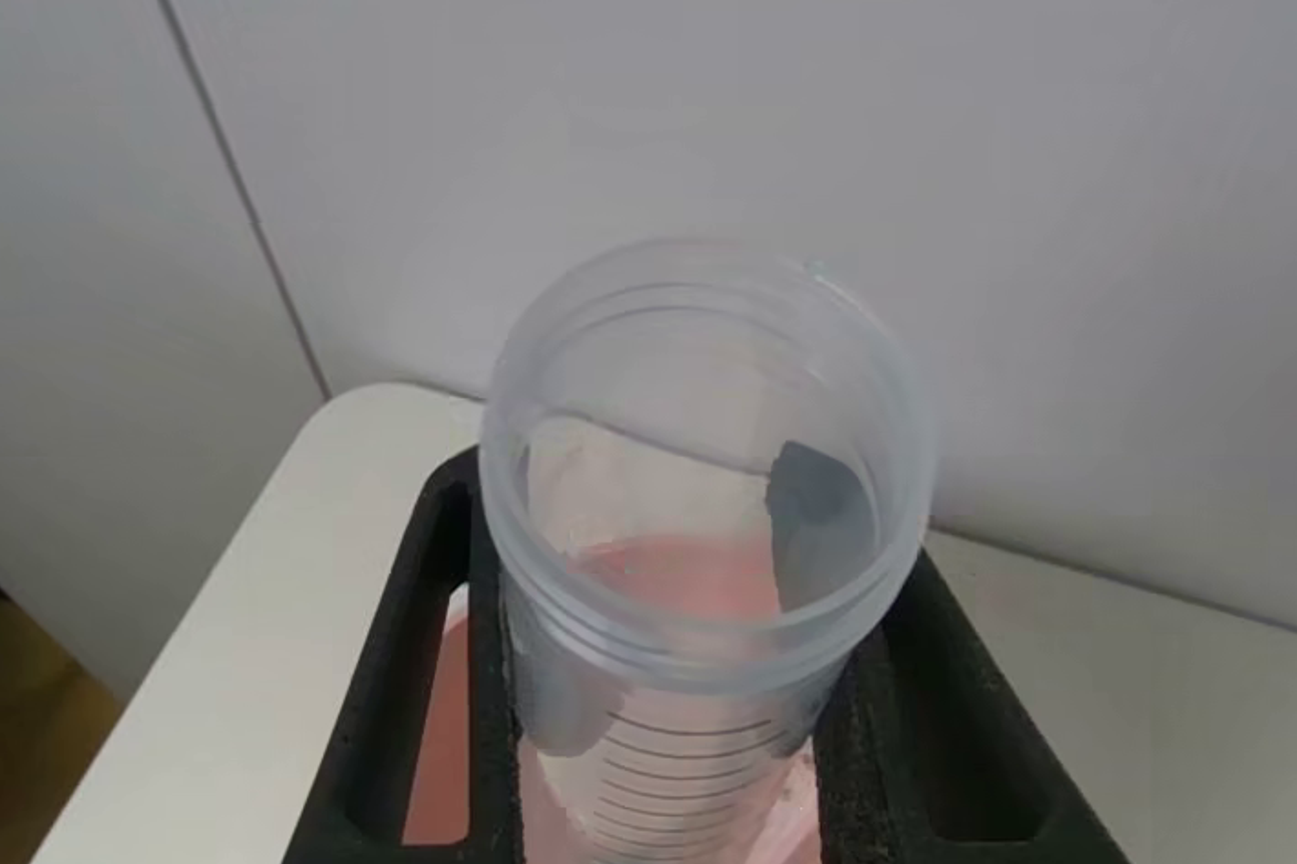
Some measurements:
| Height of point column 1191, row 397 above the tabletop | 3.4 inches |
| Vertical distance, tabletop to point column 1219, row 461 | 2.6 inches |
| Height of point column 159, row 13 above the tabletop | 5.6 inches |
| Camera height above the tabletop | 12.7 inches |
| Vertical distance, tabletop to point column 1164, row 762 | 0.0 inches |
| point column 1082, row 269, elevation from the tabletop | 4.6 inches |
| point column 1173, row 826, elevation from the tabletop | 0.0 inches |
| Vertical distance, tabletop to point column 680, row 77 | 5.8 inches |
